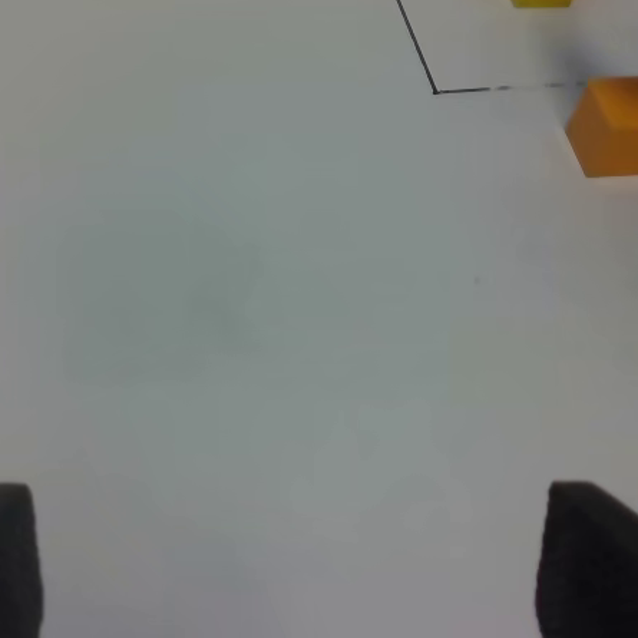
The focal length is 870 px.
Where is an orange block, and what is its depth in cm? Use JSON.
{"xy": [621, 129], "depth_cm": 47.8}
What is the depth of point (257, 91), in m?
0.538
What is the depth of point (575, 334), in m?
0.437
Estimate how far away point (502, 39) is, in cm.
57.8
